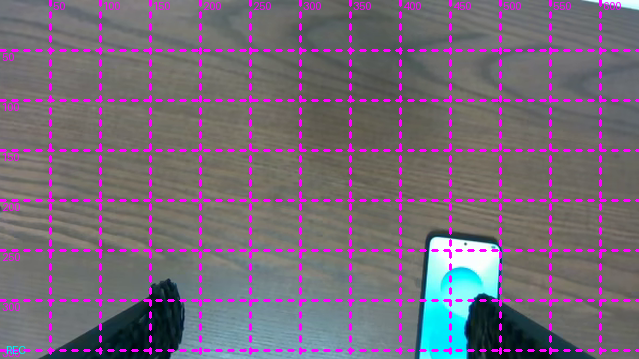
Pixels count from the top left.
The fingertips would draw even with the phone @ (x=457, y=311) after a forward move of 18.1 cm.
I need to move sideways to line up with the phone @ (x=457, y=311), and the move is 12.8 cm right.
